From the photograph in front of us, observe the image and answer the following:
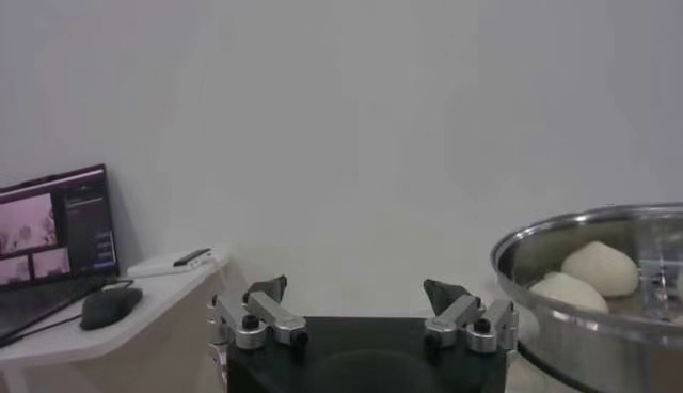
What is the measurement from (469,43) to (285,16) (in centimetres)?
35.8

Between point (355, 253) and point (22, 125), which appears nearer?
point (355, 253)

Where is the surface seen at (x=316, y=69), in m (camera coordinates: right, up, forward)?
(-0.053, 0.255, 0.699)

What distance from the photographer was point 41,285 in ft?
2.682

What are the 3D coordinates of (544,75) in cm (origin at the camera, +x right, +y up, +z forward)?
(36.2, 22.0, 62.5)

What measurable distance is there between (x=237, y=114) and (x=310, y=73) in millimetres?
176

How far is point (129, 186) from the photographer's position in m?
0.794

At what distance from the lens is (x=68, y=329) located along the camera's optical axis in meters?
0.525

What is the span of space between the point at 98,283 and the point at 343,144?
1.902ft

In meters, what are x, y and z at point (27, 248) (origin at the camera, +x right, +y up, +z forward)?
(-0.753, -0.119, 0.829)

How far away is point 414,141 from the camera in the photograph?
68.6 centimetres

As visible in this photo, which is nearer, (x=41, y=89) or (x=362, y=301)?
(x=362, y=301)

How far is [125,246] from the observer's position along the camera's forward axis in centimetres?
81.2

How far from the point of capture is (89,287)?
0.697 meters

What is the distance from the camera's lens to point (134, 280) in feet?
2.350

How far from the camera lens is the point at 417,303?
2.373 feet

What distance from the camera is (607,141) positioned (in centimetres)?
61.0

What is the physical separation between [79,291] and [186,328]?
9.13 inches

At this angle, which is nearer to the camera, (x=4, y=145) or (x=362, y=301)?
(x=362, y=301)

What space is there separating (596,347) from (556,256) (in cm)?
21.0

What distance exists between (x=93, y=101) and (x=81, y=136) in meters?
0.084

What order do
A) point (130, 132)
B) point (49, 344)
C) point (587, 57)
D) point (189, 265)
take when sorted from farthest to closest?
point (130, 132)
point (189, 265)
point (587, 57)
point (49, 344)

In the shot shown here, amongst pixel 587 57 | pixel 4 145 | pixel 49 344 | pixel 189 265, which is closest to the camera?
pixel 49 344
